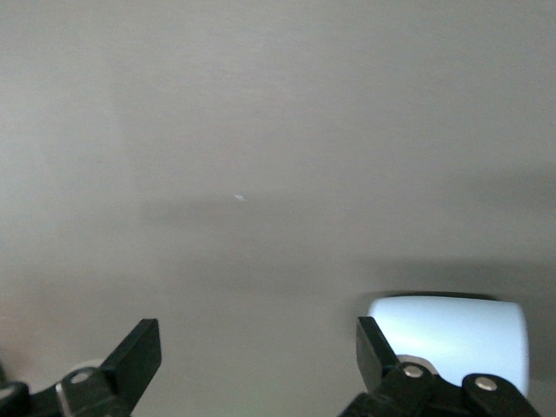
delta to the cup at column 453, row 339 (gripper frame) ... Right: 14 centimetres, then down: 4 centimetres, then forward: 8 centimetres.
